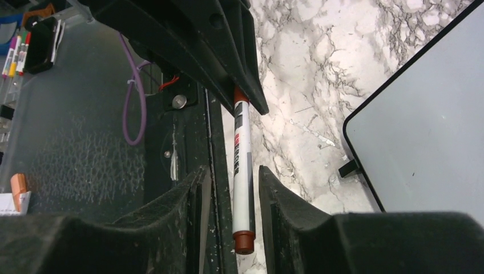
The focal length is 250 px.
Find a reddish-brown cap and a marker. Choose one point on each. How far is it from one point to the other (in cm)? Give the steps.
Reddish-brown cap: pixel (244, 237), depth ≈ 11.2 cm
Marker: pixel (244, 213), depth ≈ 11.6 cm
Gap across the image ≈ 0.9 cm
Depth gap = 11.6 - 11.2 = 0.4 cm
Total distance = √(gap across the image² + depth gap²) = √(0.9² + 0.4²) = 1.0 cm
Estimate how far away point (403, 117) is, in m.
0.257
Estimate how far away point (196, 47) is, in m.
0.155
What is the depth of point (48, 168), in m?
0.513
